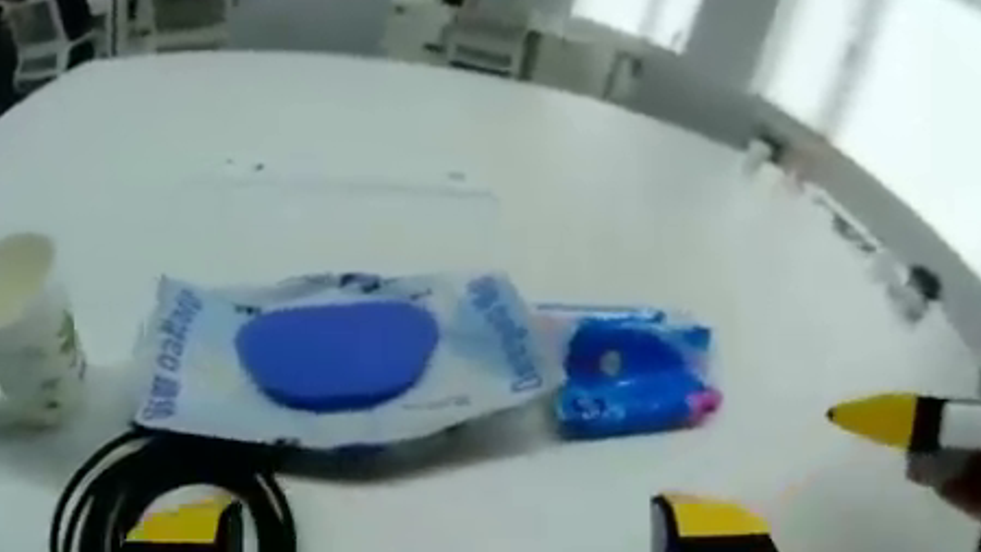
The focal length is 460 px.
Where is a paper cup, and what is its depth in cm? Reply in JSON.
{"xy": [46, 380], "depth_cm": 15.8}
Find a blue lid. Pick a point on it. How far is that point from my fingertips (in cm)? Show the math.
Where the fingertips would meet: at (426, 487), depth ≈ 12.4 cm
Blue lid: at (317, 358), depth ≈ 23.3 cm
Ahead = object depth − fingertip depth = 23.3 − 12.4 = 10.9 cm
Right of the fingertips ≈ -5.8 cm
Down from the fingertips ≈ -2.4 cm
Straight-line distance = √(ahead² + right² + down²) = √(10.9² + (-5.8)² + (-2.4)²) = 12.6 cm
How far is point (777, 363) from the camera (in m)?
0.348
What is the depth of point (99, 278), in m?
0.261
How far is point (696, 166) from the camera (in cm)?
78.8
